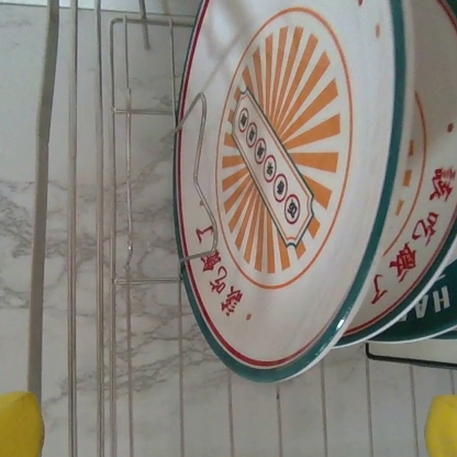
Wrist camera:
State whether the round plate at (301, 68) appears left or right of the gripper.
Right.
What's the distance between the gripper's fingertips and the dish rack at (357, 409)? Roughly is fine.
24 cm.
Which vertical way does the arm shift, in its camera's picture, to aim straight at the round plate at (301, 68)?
Up.
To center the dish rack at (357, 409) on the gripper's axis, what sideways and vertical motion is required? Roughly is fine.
Right by 9 cm and down by 15 cm.
